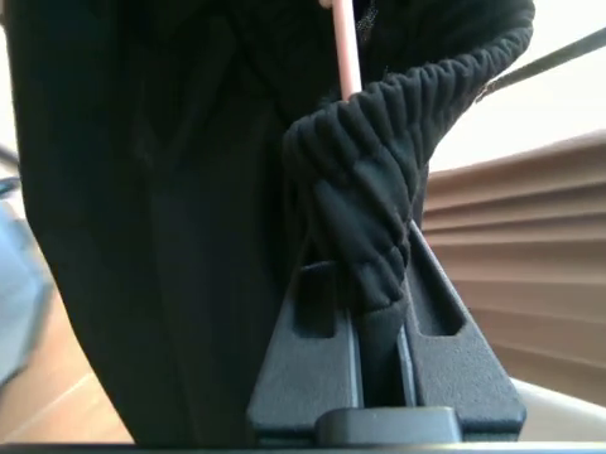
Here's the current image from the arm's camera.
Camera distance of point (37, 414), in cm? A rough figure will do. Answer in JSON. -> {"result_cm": 92}
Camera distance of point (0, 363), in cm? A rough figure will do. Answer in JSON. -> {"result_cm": 69}
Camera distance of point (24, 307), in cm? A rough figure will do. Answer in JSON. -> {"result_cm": 72}
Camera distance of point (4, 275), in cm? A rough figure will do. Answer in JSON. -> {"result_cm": 73}
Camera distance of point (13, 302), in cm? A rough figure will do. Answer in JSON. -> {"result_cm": 72}
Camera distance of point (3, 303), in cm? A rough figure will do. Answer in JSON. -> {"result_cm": 71}
